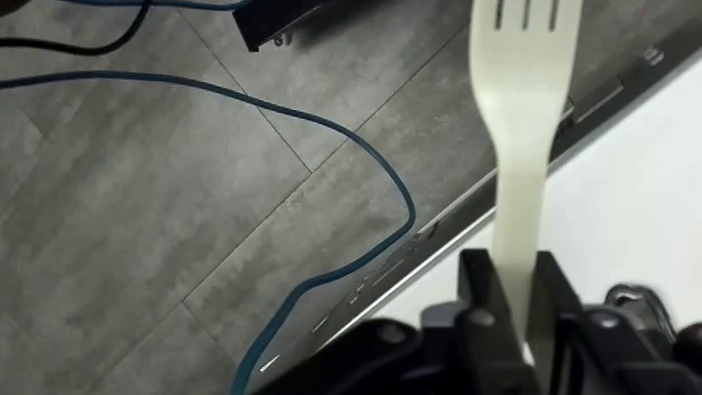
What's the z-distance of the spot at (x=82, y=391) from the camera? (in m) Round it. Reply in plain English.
Its depth is about 1.7 meters.
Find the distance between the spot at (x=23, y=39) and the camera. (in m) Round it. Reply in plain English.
Depth: 1.4 meters.
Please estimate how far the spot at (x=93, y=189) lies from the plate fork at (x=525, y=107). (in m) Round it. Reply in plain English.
Estimated: 1.5 meters.
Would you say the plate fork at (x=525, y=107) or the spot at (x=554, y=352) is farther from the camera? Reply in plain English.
The plate fork at (x=525, y=107), I'd say.
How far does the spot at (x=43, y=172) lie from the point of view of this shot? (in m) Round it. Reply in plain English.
Looks like 1.6 meters.
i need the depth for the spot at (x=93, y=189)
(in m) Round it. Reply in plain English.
Looks like 1.5 meters.
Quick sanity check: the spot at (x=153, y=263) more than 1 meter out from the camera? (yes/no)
yes
